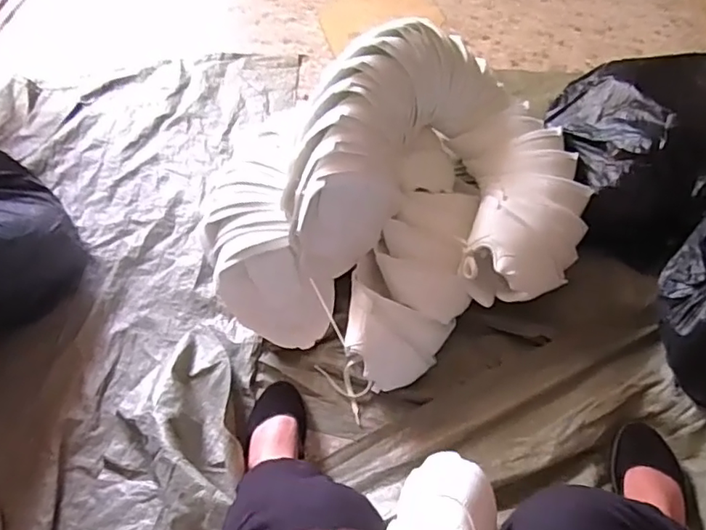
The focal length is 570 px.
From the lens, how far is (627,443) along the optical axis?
797mm

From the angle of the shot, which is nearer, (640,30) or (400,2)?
(640,30)

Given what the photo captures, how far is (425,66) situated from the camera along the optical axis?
927mm

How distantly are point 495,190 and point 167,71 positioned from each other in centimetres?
93.8

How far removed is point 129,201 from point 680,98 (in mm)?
1048

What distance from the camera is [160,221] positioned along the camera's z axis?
1173mm

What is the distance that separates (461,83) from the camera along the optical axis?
3.238 ft

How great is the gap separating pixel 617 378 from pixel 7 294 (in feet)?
3.30

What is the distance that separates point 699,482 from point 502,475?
10.85 inches

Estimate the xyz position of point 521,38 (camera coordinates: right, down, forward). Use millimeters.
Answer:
(408, -542, 1347)

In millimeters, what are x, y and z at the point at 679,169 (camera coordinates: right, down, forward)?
(534, -157, 896)

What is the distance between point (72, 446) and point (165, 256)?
14.43 inches

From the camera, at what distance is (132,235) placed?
1154mm

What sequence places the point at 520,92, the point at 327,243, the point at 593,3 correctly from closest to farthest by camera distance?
the point at 327,243 → the point at 520,92 → the point at 593,3

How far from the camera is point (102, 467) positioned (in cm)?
90.1

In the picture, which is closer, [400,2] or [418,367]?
[418,367]

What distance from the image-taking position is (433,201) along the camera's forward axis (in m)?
0.95

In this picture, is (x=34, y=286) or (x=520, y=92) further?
(x=520, y=92)

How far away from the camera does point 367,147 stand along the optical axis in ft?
2.87

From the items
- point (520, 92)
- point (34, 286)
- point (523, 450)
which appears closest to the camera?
point (523, 450)

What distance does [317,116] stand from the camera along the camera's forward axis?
2.882 feet

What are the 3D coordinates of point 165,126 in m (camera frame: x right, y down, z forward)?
(-0.418, -0.312, 1.322)

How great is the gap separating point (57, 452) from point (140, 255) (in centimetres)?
37.4
